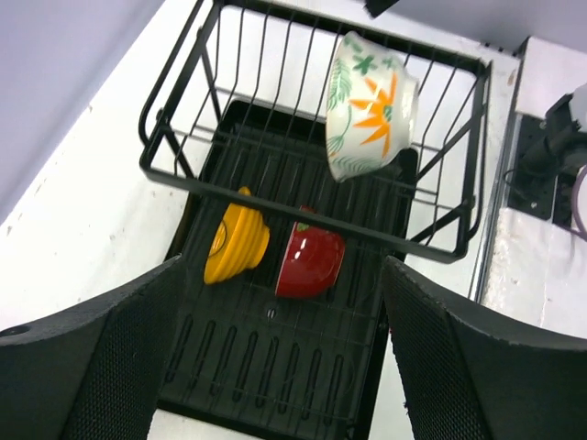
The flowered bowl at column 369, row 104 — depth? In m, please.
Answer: 0.255m.
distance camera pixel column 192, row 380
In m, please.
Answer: 0.457m.
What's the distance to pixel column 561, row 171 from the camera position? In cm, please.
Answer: 62.4cm.
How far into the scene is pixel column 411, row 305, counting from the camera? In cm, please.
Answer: 11.1cm.
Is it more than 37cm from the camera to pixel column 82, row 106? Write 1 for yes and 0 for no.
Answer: 1
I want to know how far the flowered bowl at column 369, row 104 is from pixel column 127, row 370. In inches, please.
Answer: 8.8in.
